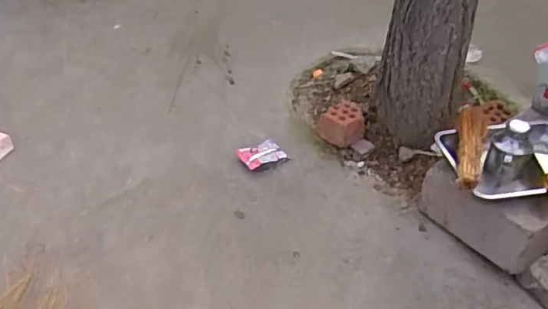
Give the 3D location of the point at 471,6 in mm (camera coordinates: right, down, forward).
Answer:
(518, -388, 1405)

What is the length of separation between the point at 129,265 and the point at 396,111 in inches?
35.19

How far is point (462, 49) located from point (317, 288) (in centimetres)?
77.6

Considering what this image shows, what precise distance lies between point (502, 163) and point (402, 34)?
0.44m

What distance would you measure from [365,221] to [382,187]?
0.14m

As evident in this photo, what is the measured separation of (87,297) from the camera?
50.19 inches

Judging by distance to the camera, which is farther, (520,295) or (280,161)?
(280,161)

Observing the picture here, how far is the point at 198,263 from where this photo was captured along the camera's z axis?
1.34 metres

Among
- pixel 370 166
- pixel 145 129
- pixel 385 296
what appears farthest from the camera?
pixel 145 129

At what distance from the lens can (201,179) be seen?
1.59 metres

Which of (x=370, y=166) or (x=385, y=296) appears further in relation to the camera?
(x=370, y=166)

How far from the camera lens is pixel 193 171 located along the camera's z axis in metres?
1.63

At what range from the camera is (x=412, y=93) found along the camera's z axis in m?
1.55

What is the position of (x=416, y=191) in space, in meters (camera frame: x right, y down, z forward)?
(0.399, 0.104, 1.488)

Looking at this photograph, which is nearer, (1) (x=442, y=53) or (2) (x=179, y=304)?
(2) (x=179, y=304)

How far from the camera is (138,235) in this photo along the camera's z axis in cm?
149.5

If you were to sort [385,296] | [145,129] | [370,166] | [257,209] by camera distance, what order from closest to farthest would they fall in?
[385,296]
[257,209]
[370,166]
[145,129]

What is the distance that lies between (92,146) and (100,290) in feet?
2.19

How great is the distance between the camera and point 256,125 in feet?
5.33

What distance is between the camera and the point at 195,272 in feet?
4.35

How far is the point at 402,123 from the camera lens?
1593 millimetres

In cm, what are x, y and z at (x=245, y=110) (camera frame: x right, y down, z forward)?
(-9.3, -14.4, 170.6)

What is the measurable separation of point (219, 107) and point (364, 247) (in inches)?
27.25
